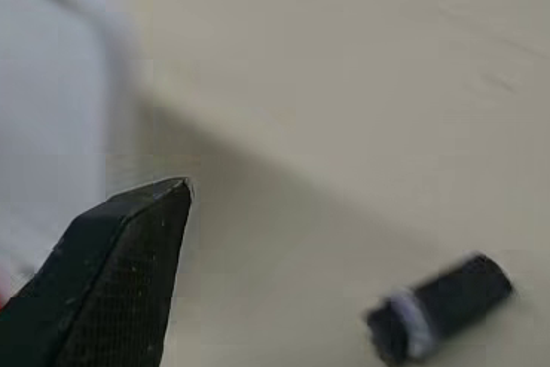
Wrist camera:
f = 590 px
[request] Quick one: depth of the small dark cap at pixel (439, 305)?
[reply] 155 millimeters
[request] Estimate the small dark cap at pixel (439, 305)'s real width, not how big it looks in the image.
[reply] 16 millimeters
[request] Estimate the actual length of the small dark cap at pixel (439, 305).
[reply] 41 millimeters
